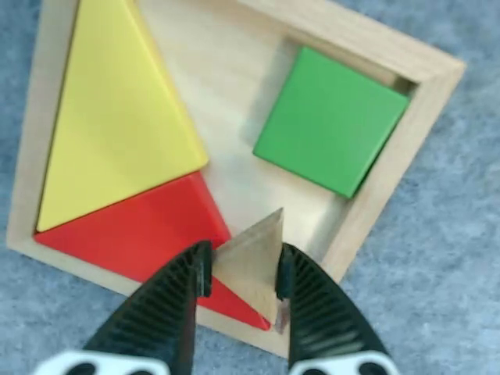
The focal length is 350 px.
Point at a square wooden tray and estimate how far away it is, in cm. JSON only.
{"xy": [228, 51], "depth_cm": 11.0}
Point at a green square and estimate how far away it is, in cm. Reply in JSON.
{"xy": [330, 123], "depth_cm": 10.6}
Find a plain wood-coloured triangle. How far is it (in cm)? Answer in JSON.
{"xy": [245, 265], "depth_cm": 11.6}
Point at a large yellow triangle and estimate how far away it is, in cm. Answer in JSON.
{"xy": [126, 138], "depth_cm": 11.5}
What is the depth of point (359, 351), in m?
0.078
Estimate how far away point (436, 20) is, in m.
0.103
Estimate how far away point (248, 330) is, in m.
0.137
